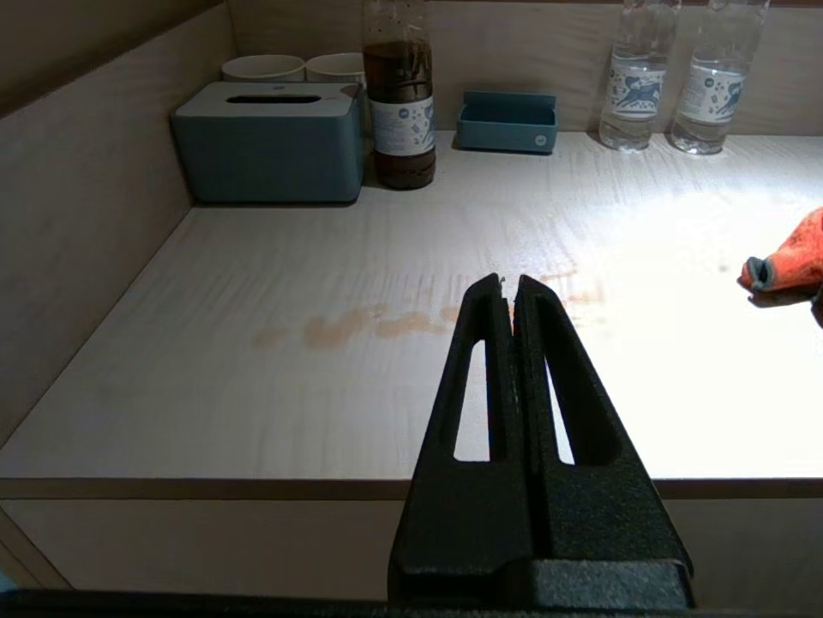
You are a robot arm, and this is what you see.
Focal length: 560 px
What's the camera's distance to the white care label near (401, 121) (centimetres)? The white care label near (401, 121) sits about 53.1 cm away.
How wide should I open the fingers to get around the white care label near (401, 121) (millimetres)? Maybe 58 mm.
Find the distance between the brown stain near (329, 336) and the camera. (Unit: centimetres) It's 40.2 cm away.
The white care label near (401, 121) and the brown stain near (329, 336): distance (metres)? It comes to 0.240 m.
